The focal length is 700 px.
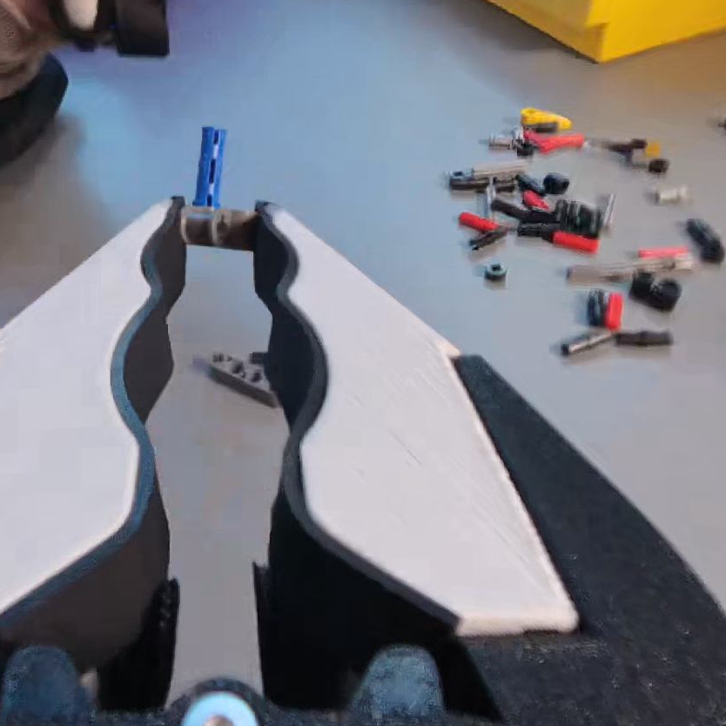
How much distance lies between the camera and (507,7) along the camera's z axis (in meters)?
0.439

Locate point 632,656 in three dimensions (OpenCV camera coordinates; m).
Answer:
(0.022, 0.025, 0.070)

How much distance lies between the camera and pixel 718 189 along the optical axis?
31.6 centimetres

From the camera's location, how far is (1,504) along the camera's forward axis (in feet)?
0.229

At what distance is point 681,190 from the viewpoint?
307mm

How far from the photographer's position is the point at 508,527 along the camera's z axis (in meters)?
0.078

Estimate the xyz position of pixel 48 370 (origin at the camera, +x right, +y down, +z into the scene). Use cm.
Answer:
(-4.1, 0.1, 8.6)

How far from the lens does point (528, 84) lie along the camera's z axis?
15.14 inches

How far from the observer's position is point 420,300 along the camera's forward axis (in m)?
0.273

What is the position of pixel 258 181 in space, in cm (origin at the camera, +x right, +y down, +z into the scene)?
(-5.1, -8.9, 33.0)

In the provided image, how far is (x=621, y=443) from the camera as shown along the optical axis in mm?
230

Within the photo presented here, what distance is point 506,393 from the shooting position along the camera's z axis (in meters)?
0.095
